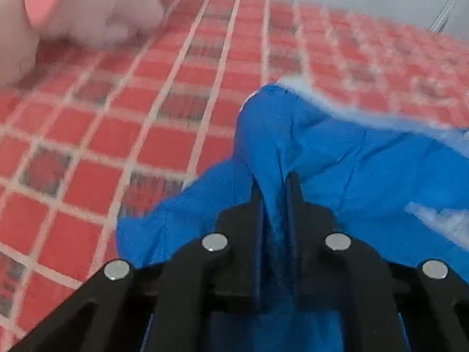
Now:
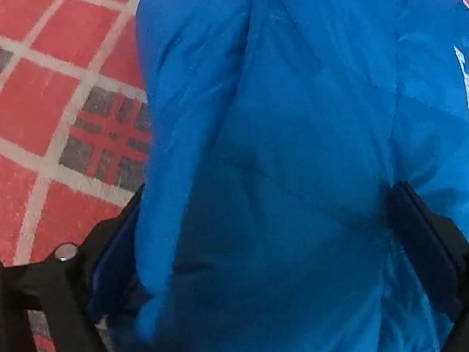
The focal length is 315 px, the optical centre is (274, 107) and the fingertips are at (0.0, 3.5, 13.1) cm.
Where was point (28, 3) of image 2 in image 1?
[27, 216]
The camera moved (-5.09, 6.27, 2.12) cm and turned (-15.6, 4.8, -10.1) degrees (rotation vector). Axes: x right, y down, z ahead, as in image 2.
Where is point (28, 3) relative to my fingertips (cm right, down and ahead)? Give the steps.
Match in image 1: (27, 216)
Lens distortion: too large to triangulate
Depth ≈ 13.8 cm
Right of the camera ≈ -14.8 cm
Down from the camera ≈ -6.2 cm
Offset = (right, down, depth) - fingertips = (-14.8, -6.2, 13.8) - (0.0, 3.5, 13.1) = (-14.8, -9.7, 0.7) cm
Would closing now pinch that exact spot? no
